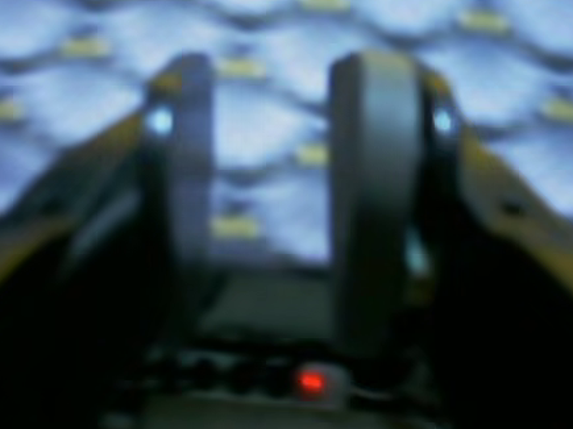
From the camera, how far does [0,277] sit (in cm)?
7.4

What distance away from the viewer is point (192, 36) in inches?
6.79

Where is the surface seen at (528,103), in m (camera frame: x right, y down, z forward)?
(0.057, -0.027, 0.169)

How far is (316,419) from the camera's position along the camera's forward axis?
164mm

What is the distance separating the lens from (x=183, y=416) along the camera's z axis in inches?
6.53

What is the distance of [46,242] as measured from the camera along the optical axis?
80mm

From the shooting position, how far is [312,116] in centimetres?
17.0

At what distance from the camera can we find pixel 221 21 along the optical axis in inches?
6.80

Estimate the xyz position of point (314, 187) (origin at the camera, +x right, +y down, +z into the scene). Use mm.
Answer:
(6, -7, 168)

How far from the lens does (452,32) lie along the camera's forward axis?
0.17 m

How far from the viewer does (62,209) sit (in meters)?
0.09
